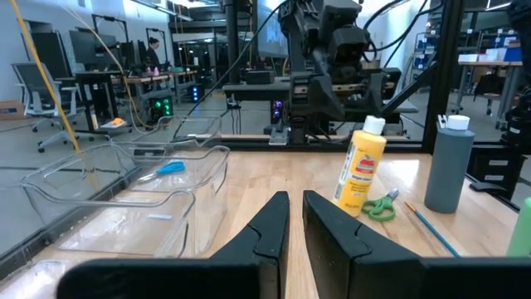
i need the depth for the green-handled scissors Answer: Approximately 46.2 cm.
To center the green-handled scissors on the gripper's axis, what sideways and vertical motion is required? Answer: 17.4 cm right and 19.1 cm down, roughly.
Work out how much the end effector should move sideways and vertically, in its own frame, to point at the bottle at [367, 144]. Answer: It's 13.4 cm right and 6.6 cm down in the gripper's frame.
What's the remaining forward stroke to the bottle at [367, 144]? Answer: About 27.2 cm.
